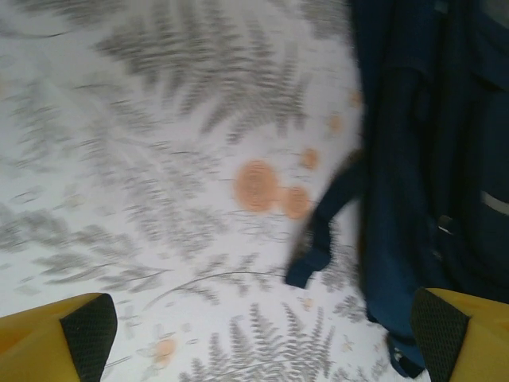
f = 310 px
Seen from the wrist camera, the backpack at pixel x=432, y=173 is offset from the fingertips by 14.0 cm to the right.
The z-distance from the camera to the backpack at pixel x=432, y=173 is 25.0 cm.
